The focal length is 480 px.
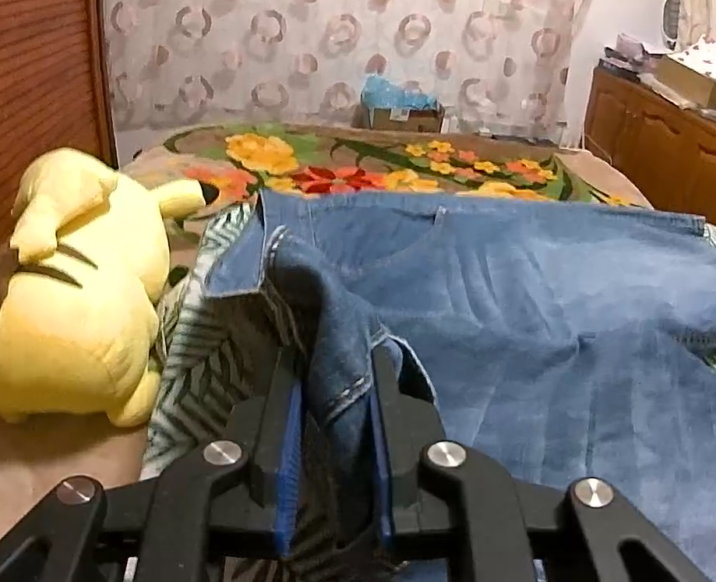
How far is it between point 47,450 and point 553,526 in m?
0.55

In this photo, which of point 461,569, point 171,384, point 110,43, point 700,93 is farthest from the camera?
point 110,43

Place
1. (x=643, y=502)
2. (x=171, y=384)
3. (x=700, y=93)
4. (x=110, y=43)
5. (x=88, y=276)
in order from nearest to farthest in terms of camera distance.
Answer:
(x=643, y=502), (x=171, y=384), (x=88, y=276), (x=700, y=93), (x=110, y=43)

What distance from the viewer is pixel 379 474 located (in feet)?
0.24

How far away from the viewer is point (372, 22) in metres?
1.78

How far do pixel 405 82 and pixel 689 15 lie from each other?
141.3cm

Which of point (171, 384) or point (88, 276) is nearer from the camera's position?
point (171, 384)

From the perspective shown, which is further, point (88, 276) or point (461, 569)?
point (88, 276)

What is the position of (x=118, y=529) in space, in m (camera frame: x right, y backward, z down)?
(-0.036, -0.061, 0.038)

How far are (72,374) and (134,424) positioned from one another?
104mm

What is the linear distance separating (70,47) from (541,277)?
0.98 m

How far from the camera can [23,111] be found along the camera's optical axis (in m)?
0.65

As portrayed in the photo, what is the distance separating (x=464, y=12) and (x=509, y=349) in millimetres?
1985

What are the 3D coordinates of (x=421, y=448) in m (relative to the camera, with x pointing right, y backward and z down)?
(0.011, -0.079, 0.027)

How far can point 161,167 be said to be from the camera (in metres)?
1.02

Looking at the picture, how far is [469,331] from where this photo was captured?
275mm

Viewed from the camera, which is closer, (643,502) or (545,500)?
(545,500)

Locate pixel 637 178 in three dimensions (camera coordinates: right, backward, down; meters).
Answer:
(1.215, -1.786, -0.454)

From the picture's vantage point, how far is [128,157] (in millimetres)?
1964

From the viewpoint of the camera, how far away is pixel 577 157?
4.837ft

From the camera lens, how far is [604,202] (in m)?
1.19

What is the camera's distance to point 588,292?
1.219 ft

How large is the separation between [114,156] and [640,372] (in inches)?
47.56
